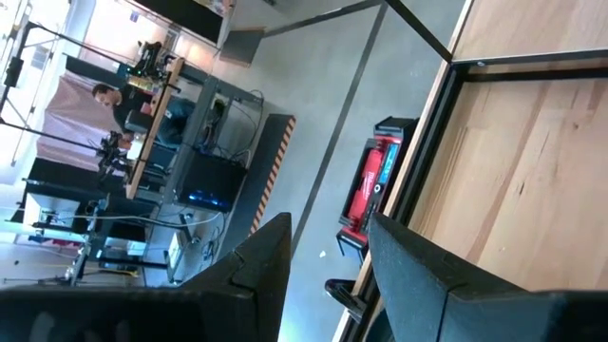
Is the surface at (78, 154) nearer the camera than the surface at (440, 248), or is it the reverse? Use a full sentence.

Comparing the surface at (78, 154) with the surface at (440, 248), the nearer to the camera is the surface at (440, 248).

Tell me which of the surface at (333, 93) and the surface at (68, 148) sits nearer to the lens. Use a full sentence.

The nearer to the camera, of the surface at (333, 93) and the surface at (68, 148), is the surface at (333, 93).

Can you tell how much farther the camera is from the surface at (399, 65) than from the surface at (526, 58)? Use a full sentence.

The depth of the surface at (399, 65) exceeds that of the surface at (526, 58) by 1.45 m.

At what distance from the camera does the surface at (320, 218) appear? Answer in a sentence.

The distance from the camera to the surface at (320, 218) comes out to 1.94 m.

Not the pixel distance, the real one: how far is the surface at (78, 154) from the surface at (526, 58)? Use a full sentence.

The straight-line distance between the surface at (78, 154) and the surface at (526, 58) is 4.26 m.

